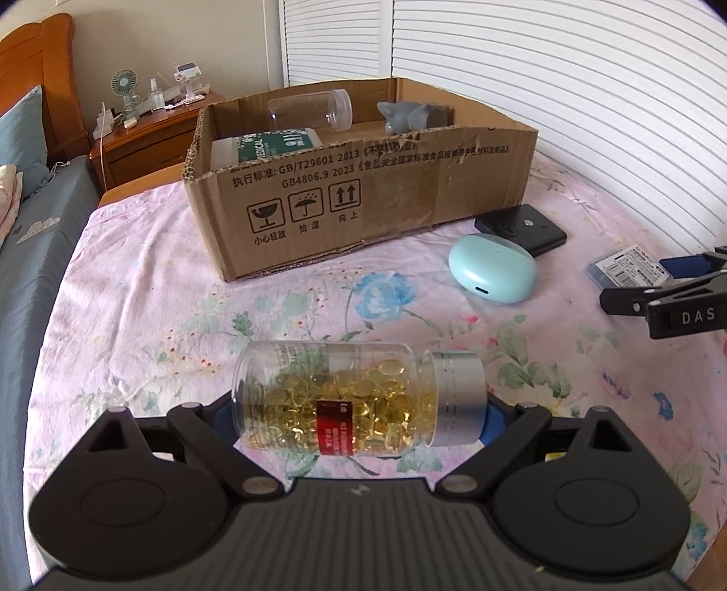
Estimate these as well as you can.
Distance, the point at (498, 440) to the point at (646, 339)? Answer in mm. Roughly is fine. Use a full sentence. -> The estimated distance from the point at (646, 339) to the point at (498, 440) is 187 mm.
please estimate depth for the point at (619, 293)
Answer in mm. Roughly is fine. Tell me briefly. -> The camera depth at the point at (619, 293) is 171 mm.
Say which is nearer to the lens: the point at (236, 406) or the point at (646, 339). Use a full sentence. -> When the point at (236, 406) and the point at (646, 339) are compared by distance to the camera, the closer is the point at (236, 406).
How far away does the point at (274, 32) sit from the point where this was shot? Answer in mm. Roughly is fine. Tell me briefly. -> The camera depth at the point at (274, 32) is 1019 mm.
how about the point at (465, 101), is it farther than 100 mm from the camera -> yes
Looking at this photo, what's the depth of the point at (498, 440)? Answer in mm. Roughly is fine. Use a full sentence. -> In this image, the depth of the point at (498, 440) is roughly 75 mm.
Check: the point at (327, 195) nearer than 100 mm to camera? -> no
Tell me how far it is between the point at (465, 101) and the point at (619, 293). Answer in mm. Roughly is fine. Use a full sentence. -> A straight line from the point at (465, 101) to the point at (619, 293) would be 227 mm long.
